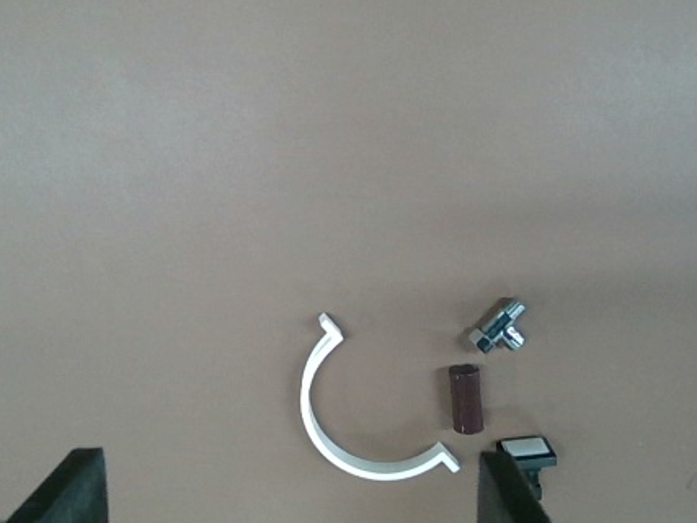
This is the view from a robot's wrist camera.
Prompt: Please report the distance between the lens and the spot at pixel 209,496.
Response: 0.640 m.

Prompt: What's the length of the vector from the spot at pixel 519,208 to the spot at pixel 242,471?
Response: 0.376 m.

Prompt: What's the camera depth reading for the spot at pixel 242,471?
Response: 0.637 m.

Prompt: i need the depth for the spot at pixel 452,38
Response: 0.577 m.

